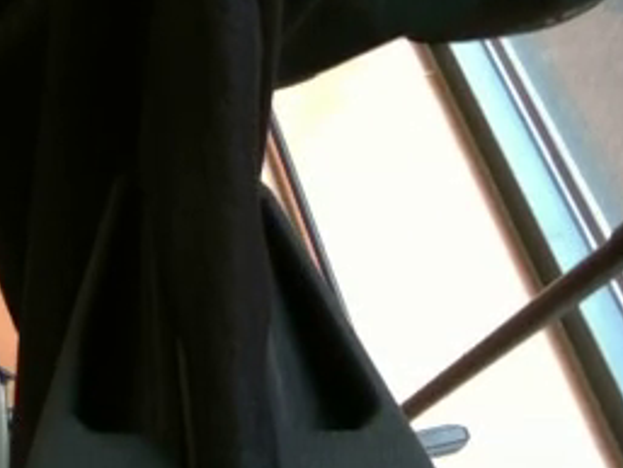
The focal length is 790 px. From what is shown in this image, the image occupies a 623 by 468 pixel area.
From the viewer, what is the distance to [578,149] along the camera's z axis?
4.617 feet

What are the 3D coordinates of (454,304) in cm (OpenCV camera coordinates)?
(22.2, 11.4, 135.4)

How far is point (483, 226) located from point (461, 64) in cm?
29.0

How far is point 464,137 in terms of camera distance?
58.56 inches

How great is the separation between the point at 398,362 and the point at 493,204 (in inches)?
13.50

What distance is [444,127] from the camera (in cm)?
150.0

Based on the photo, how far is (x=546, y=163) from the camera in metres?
1.401

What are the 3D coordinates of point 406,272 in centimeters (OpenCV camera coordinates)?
(14.7, 6.4, 135.8)

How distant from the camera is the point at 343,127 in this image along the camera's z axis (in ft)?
4.774

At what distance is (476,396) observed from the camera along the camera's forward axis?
1.300m

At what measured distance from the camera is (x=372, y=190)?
141.1cm

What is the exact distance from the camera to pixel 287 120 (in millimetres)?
1440

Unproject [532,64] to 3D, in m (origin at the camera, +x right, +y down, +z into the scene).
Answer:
(0.380, -0.302, 1.510)

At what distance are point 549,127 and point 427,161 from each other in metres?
0.198

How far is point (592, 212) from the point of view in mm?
1358

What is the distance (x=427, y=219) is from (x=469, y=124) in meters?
0.192
